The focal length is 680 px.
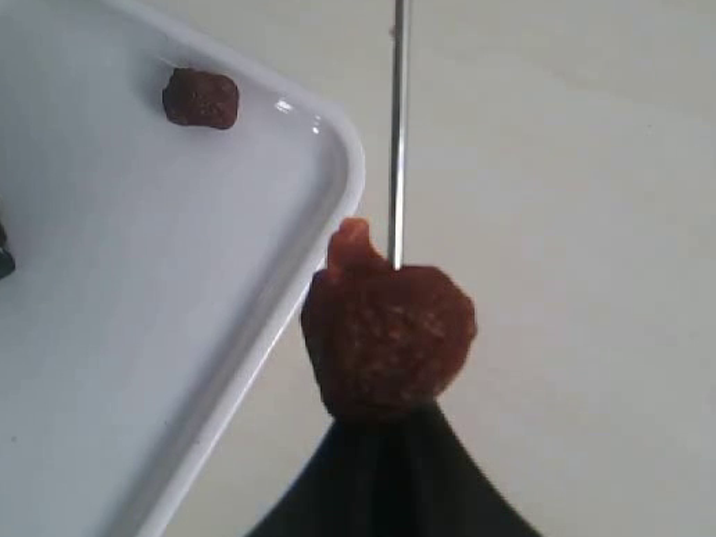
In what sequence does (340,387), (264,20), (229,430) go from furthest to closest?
(264,20) → (229,430) → (340,387)

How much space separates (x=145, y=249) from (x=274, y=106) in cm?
7.0

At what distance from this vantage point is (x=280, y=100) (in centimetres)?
25.0

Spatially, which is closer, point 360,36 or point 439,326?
point 439,326

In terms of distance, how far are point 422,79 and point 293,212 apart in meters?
0.07

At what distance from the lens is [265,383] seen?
23.7 cm

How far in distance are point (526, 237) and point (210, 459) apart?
131mm

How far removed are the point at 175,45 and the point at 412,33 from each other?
9.0cm

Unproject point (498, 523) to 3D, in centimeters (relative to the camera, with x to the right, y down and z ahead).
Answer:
(1.6, 2.9, 7.7)

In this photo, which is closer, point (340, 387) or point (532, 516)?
point (340, 387)

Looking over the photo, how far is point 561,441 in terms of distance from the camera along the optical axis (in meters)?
0.22

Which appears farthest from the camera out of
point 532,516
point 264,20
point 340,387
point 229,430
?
point 264,20

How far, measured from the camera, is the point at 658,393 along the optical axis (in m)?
0.22

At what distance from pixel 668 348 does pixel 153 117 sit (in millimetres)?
199

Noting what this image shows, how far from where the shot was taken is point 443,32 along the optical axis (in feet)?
0.82

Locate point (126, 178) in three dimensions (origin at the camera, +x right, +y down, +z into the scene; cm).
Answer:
(-8.5, -3.3, 25.7)

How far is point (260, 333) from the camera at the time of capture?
0.769 feet

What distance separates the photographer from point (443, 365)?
10.0 cm

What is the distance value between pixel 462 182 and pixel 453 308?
0.14 metres

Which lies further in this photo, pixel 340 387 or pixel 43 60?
pixel 43 60

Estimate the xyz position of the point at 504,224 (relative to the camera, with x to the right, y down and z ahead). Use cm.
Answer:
(5.0, -1.5, 23.3)

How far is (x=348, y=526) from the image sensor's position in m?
0.08

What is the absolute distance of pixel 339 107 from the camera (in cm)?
24.8
